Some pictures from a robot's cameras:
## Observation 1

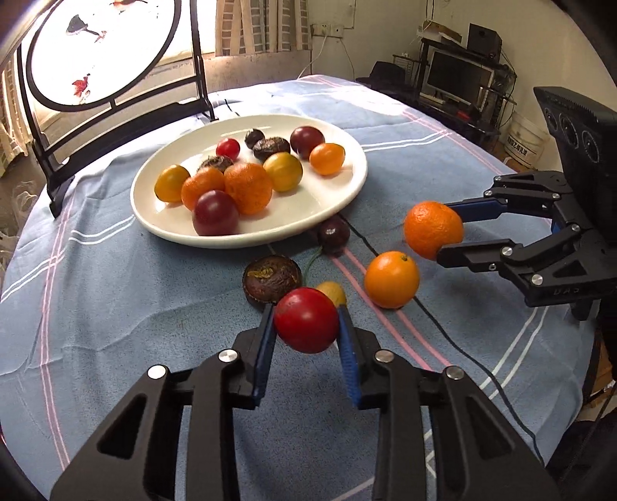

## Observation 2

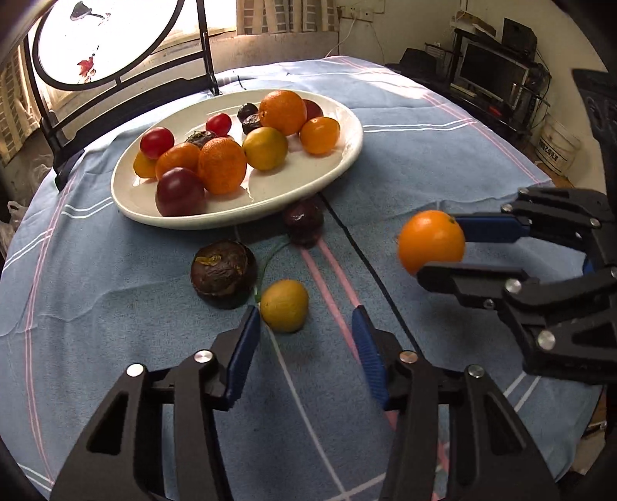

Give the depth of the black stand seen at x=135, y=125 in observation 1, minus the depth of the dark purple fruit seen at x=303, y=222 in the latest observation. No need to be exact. 0.16 metres
